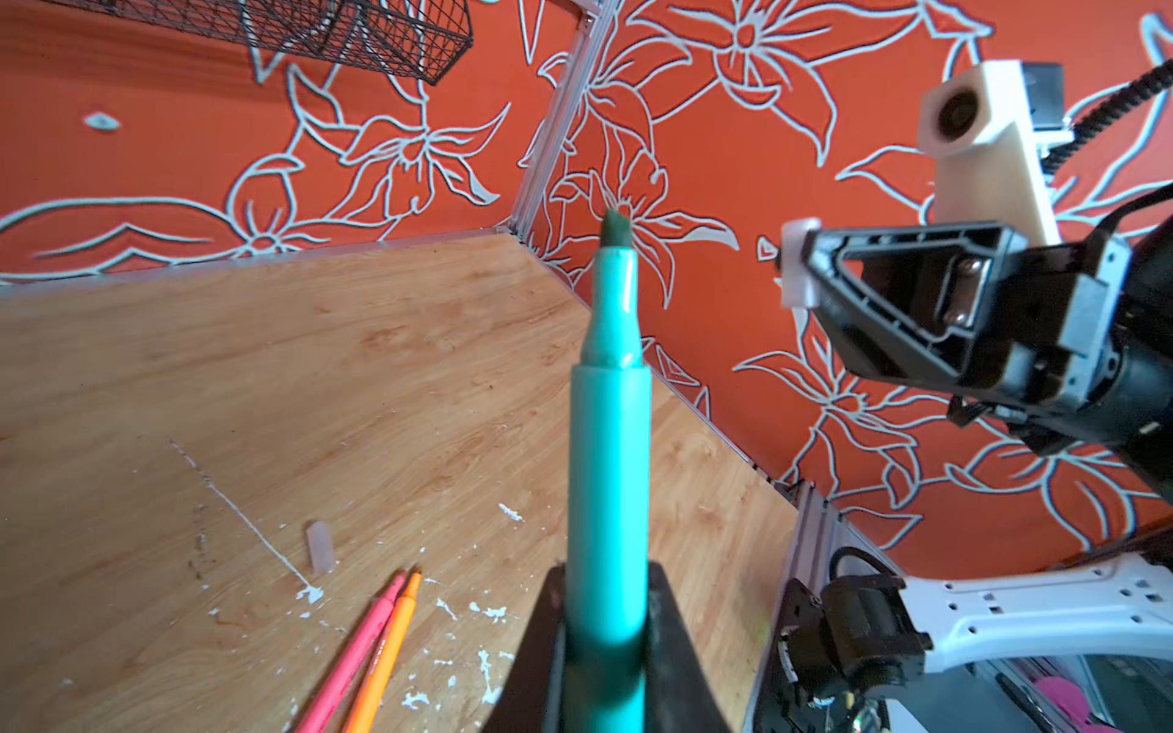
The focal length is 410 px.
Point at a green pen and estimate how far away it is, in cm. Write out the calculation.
Pixel: (613, 375)
Endpoints: (569, 471), (648, 473)
Apparent size = √((648 - 569)² + (473 - 471)²) = 79 px
Real size ≈ 1.4 cm
Depth = focal length · real size / apparent size = 410 · 1.4 / 79 = 7.3 cm
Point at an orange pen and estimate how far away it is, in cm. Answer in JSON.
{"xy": [372, 688], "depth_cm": 29.0}
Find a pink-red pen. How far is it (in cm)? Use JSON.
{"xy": [332, 693], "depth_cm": 27.9}
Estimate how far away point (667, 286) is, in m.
0.764
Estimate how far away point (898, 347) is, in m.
0.177
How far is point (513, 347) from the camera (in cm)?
61.0
